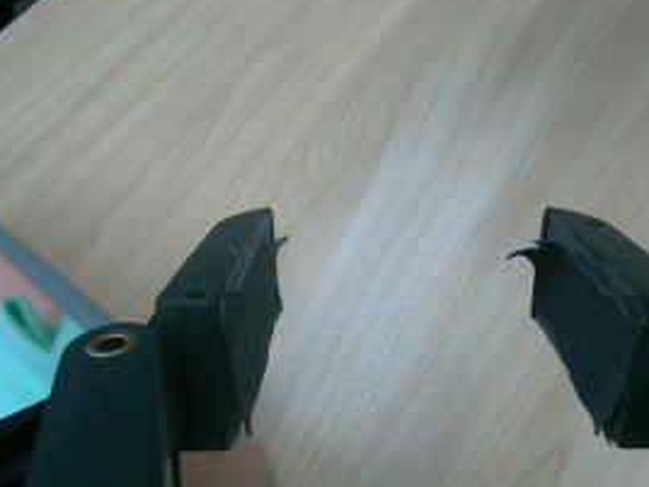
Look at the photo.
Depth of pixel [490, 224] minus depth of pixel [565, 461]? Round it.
Approximately 0.05 m.
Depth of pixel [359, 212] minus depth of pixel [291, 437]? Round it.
Approximately 0.04 m.
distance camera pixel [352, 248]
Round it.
Approximately 0.22 m.
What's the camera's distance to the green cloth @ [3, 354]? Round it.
Approximately 0.21 m.
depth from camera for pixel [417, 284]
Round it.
Approximately 0.20 m.
